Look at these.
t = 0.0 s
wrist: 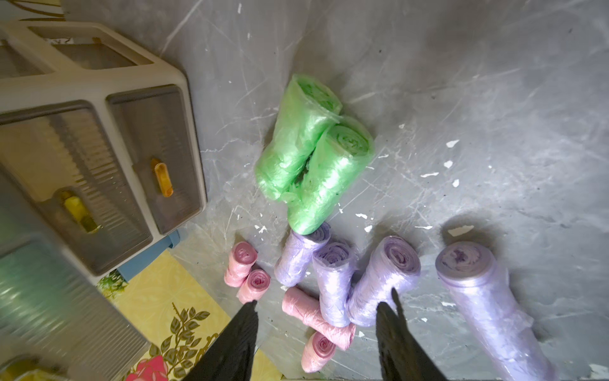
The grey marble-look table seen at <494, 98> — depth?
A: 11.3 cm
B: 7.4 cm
A
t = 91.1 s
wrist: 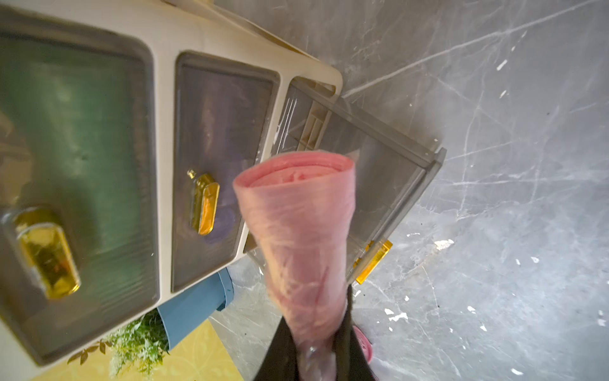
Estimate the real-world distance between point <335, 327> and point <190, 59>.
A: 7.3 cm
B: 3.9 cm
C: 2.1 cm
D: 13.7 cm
D
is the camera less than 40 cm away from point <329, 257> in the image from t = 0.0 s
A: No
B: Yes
B
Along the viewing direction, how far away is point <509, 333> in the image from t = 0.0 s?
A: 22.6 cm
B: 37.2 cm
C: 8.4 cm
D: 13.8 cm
D
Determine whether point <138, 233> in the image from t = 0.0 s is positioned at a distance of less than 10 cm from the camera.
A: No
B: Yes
A
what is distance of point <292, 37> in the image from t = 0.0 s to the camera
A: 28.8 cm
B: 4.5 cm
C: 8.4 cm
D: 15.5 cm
D
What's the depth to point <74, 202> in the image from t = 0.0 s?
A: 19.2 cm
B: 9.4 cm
A
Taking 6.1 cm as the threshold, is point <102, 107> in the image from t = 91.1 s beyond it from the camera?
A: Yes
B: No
A
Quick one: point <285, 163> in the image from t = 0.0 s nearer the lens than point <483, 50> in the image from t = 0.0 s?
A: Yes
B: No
B
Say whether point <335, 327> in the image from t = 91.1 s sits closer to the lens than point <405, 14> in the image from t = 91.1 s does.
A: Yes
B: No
A
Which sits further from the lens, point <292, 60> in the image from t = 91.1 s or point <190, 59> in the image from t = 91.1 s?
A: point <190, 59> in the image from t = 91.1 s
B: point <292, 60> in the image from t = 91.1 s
B
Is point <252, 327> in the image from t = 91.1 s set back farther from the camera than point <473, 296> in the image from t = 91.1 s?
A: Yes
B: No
A
